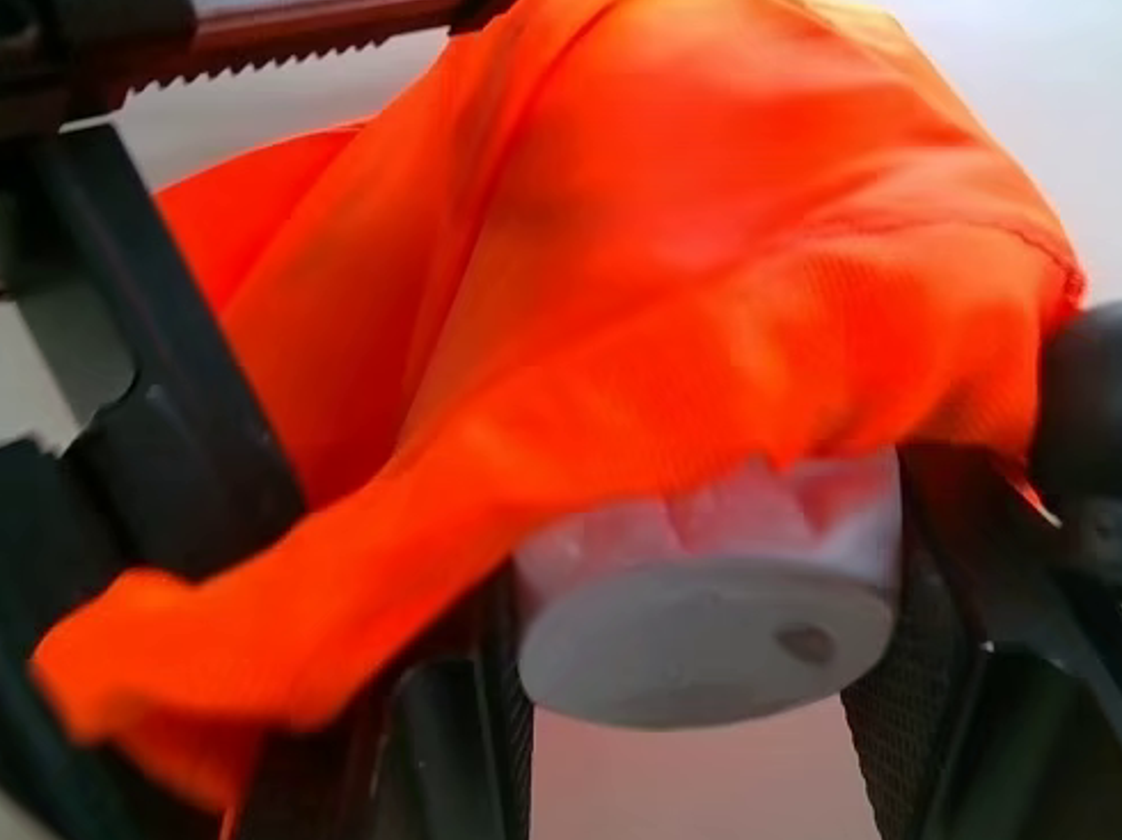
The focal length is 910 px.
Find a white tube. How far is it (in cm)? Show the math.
Location: (713, 593)
Edges: (522, 618), (898, 579)
Size in pixels = √((898 − 522)² + (618 − 579)²) = 378 px
Actual size ≈ 2.8 cm
Depth = focal length × actual size / size in pixels = 910 × 2.8 / 378 = 6.7 cm
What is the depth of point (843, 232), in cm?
6.4
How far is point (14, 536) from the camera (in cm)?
6.7
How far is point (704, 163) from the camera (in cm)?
7.5
